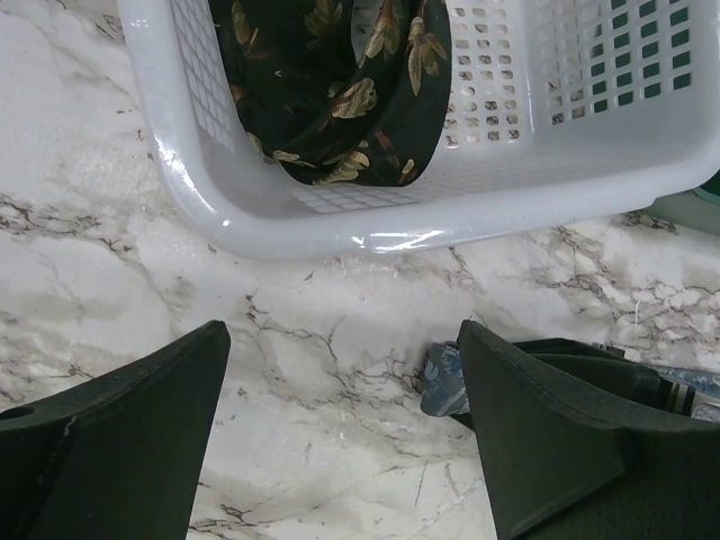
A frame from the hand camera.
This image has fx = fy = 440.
how much further forward from fingertips to the white basket near column 338, row 233
Tell me briefly.
Answer: Around 1.0 in forward.
Can you confirm the jaws are lined up with the white basket near column 338, row 233 to within 2 in?
Answer: yes
